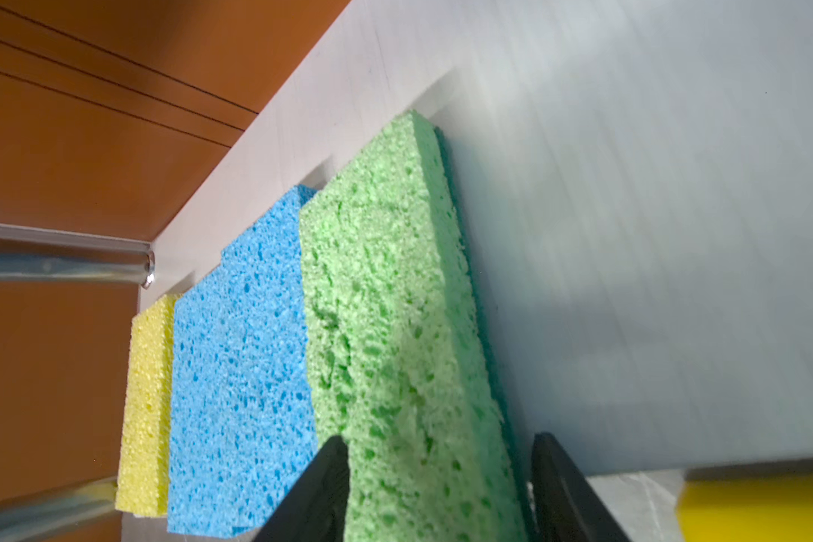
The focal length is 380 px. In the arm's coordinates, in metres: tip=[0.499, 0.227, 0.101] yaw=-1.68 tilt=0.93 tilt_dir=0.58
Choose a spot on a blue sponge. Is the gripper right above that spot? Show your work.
Blue sponge: at (245, 443)
Where the gripper would land: (436, 454)
Gap right in the image ≈ -0.111 m
Gap up in the image ≈ -0.017 m, ignoring height (the point only appears above the landing spot because of the viewpoint)
Image right, in the arm's axes = (cos(yaw), sin(yaw)) = (cos(-1.68), sin(-1.68)) = (-0.109, -0.994)
Image up, in the arm's axes = (-sin(yaw), cos(yaw)) = (0.994, -0.109)
Move = gap right * image right + gap up * image up = -0.111 * (-0.109, -0.994) + (-0.017) * (0.994, -0.109) = (-0.005, 0.112) m
Goal = tip + move = (0.499, 0.227) + (-0.005, 0.112) = (0.494, 0.339) m
Length of the move = sqrt((-0.005)^2 + 0.112^2) = 0.112 m
Lined up (within 0.02 m)? 0.112 >= 0.02, so no
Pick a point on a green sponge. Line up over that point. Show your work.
Green sponge: at (394, 350)
Where the gripper would land: (436, 454)
Gap right in the image ≈ -0.016 m
Gap up in the image ≈ 0.022 m
Image right, in the arm's axes = (cos(yaw), sin(yaw)) = (cos(-1.68), sin(-1.68)) = (-0.109, -0.994)
Image up, in the arm's axes = (-sin(yaw), cos(yaw)) = (0.994, -0.109)
Move = gap right * image right + gap up * image up = -0.016 * (-0.109, -0.994) + 0.022 * (0.994, -0.109) = (0.024, 0.014) m
Goal = tip + move = (0.499, 0.227) + (0.024, 0.014) = (0.523, 0.241) m
Length of the move = sqrt(0.024^2 + 0.014^2) = 0.028 m
Lined up to begin with (within 0.02 m)? 0.028 >= 0.02, so no
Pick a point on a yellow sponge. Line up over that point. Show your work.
Yellow sponge: at (147, 413)
Where the gripper would land: (436, 454)
Gap right in the image ≈ -0.244 m
Gap up in the image ≈ -0.024 m, ignoring height (the point only appears above the landing spot because of the viewpoint)
Image right, in the arm's axes = (cos(yaw), sin(yaw)) = (cos(-1.68), sin(-1.68)) = (-0.109, -0.994)
Image up, in the arm's axes = (-sin(yaw), cos(yaw)) = (0.994, -0.109)
Move = gap right * image right + gap up * image up = -0.244 * (-0.109, -0.994) + (-0.024) * (0.994, -0.109) = (0.003, 0.245) m
Goal = tip + move = (0.499, 0.227) + (0.003, 0.245) = (0.502, 0.472) m
Length of the move = sqrt(0.003^2 + 0.245^2) = 0.245 m
Lined up to begin with (within 0.02 m)? 0.245 >= 0.02, so no
